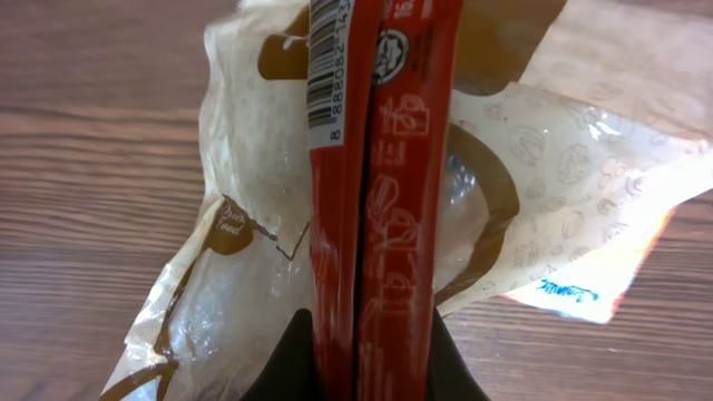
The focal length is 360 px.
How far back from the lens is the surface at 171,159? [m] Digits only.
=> 0.17
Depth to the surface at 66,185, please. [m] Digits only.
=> 0.18
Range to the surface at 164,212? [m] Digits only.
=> 0.18
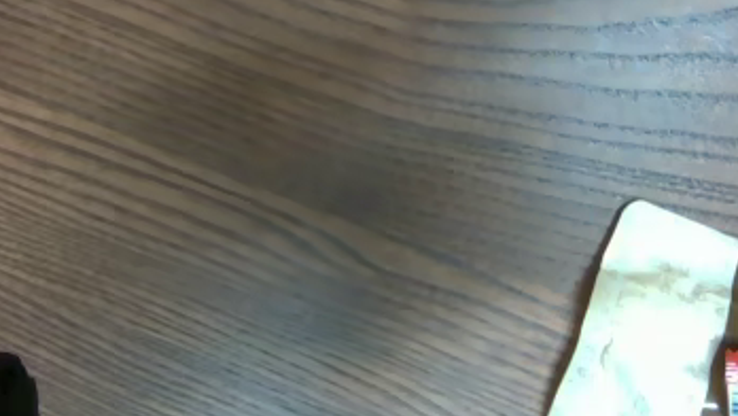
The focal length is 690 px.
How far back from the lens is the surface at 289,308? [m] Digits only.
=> 0.26
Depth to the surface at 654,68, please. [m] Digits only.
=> 0.23
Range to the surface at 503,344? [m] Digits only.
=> 0.26
